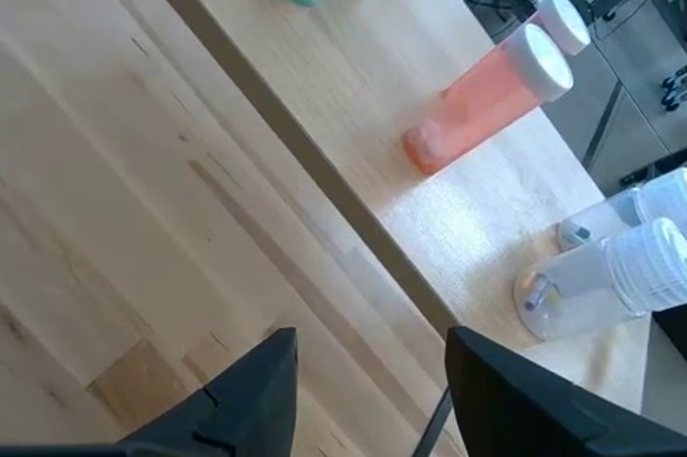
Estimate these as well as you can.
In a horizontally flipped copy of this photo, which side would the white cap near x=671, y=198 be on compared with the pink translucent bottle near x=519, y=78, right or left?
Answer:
left
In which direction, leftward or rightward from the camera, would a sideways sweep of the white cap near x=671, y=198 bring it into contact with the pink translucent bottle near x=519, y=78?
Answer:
leftward
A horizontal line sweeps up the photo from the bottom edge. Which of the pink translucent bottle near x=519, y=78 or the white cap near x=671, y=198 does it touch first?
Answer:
the white cap
